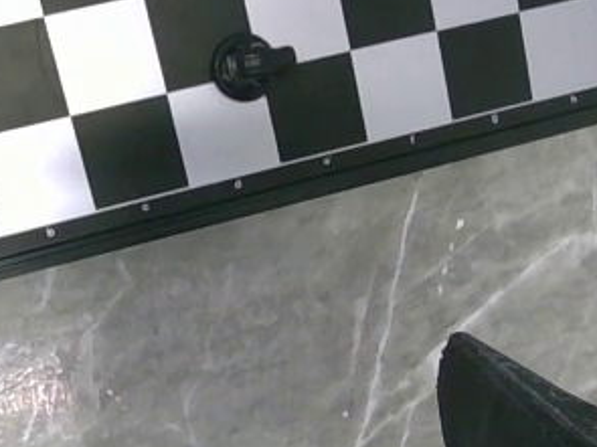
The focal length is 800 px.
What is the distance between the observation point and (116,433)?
318 mm

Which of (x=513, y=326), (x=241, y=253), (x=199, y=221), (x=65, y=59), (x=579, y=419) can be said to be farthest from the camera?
(x=513, y=326)

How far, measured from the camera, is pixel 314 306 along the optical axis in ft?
1.095

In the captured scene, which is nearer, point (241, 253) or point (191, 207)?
point (191, 207)

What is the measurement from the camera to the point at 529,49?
32.2 cm

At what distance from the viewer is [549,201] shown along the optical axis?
0.356 m

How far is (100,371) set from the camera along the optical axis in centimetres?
31.4

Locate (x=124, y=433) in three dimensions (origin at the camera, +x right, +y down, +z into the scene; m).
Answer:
(-0.072, 0.087, 0.319)

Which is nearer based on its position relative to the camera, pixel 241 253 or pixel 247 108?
pixel 247 108

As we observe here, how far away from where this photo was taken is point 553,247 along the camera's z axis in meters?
0.359

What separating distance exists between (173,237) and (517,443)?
0.225 metres

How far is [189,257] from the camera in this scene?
1.042ft

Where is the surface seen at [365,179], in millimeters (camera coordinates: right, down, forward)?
(26, -17, 313)

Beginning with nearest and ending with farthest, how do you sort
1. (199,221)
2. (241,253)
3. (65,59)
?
(65,59)
(199,221)
(241,253)

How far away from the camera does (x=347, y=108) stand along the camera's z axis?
30.5cm

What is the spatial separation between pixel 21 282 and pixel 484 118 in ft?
0.634

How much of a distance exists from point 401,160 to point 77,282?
136mm

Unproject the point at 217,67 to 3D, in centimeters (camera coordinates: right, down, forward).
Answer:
(-2.9, -5.6, 28.5)

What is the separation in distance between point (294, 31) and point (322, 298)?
0.361 ft

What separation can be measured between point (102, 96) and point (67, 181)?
0.108 feet

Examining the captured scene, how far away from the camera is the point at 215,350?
1.066 feet

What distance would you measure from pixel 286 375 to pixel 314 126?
10.6 cm

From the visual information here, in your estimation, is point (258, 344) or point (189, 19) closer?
point (189, 19)
